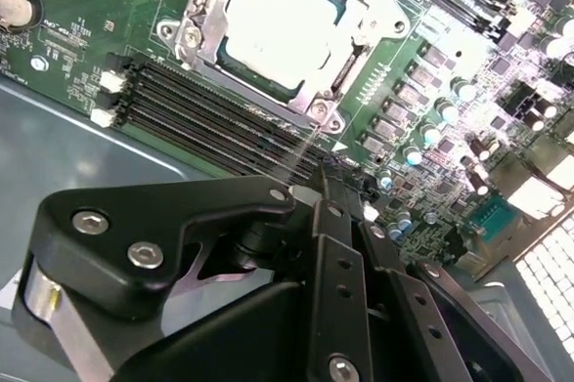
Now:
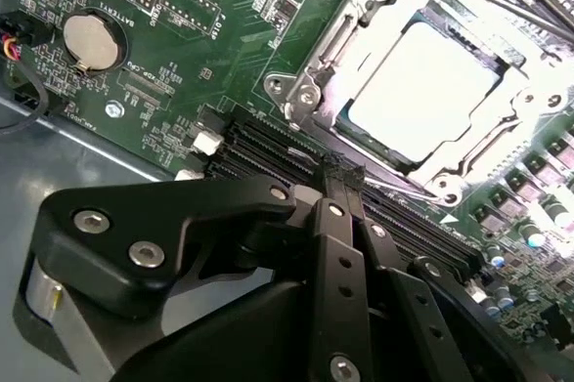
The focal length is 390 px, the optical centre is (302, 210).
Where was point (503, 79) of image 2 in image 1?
[346, 9]
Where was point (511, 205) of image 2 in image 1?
[385, 126]
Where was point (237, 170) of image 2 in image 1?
[148, 111]
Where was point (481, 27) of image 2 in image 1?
out of view
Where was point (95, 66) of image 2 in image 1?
[15, 23]
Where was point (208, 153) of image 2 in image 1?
[113, 91]
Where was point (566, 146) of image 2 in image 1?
[417, 66]
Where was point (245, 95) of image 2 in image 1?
[144, 42]
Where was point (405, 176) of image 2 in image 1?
[287, 105]
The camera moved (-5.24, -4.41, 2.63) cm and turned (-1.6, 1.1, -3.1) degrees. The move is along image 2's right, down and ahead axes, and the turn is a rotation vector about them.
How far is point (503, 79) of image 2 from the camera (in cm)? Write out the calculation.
Same point in image 1: (346, 9)
Lens distortion: small
Without the rotation = (346, 9) rotated by (1.6, -1.1, 3.1) degrees = (350, -2)
Shift in x = 350 − 503 = -153 px
Pixels from centre = 350 − 302 = 48 px
Depth = (focal length × move right − pixels from centre × move ahead) ÷ shift = (390 × (-5.24) − 48 × 2.63) ÷ (-153) = (-2043.6 − 126.24) ÷ (-153) = -2169.84 ÷ (-153) = 14.2 cm
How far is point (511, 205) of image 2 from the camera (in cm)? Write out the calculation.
Same point in image 1: (385, 126)
Lens distortion: small
Without the rotation = (385, 126) rotated by (1.6, -1.1, 3.1) degrees = (382, 119)
Shift in x = 382 − 511 = -129 px
Pixels from centre = 382 − 302 = 80 px
Depth = (focal length × move right − pixels from centre × move ahead) ÷ shift = (390 × (-5.24) − 80 × 2.63) ÷ (-129) = (-2043.6 − 210.4) ÷ (-129) = -2254 ÷ (-129) = 17.5 cm
